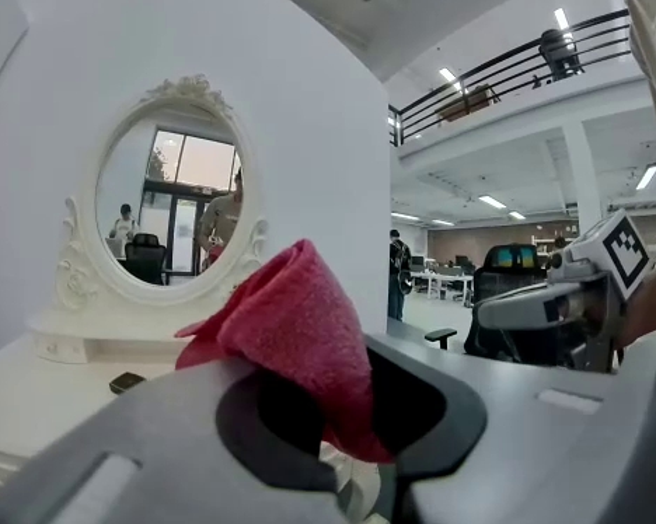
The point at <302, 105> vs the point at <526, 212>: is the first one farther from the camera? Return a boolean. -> False
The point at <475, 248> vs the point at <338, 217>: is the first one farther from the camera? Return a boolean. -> True
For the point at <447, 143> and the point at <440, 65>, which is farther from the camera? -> The point at <440, 65>.
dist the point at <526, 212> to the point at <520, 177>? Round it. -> Approximately 2.8 meters.
